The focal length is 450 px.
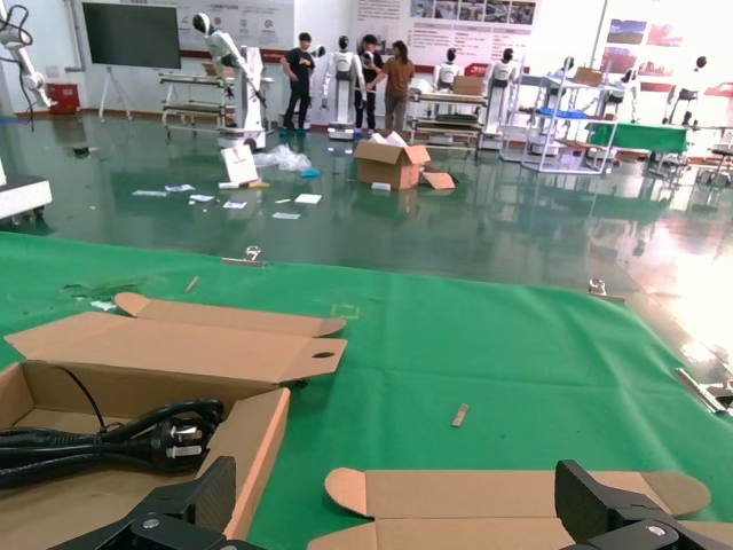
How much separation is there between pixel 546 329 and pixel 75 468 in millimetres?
548

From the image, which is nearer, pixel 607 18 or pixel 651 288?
pixel 651 288

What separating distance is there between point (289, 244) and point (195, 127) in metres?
3.59

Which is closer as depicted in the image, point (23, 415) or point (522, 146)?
point (23, 415)

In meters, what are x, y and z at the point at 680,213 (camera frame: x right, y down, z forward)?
(2.785, -0.574, 3.964)

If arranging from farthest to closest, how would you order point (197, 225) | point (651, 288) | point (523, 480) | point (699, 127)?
point (699, 127), point (197, 225), point (651, 288), point (523, 480)

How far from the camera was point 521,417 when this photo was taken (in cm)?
45.3

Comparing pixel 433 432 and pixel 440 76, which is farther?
pixel 440 76

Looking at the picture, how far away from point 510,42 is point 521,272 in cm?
385.1

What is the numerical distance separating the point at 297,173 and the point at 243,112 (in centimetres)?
106.5

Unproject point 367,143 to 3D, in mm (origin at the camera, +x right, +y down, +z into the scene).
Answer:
(-18, -1255, 4198)

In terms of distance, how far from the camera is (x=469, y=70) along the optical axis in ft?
17.69

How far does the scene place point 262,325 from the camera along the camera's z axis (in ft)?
1.86

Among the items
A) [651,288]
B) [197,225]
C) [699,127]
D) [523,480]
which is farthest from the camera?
[699,127]

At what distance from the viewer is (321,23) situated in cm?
539.7

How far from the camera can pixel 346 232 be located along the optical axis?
312.1 cm

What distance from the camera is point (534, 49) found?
523.9cm

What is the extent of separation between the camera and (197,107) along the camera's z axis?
5.32 meters

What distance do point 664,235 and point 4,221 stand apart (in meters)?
4.54

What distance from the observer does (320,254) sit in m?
2.76

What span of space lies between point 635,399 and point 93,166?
15.204 ft

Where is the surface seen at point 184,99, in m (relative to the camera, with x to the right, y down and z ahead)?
(-2.285, -2.221, 5.534)

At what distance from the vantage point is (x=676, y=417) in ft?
1.52
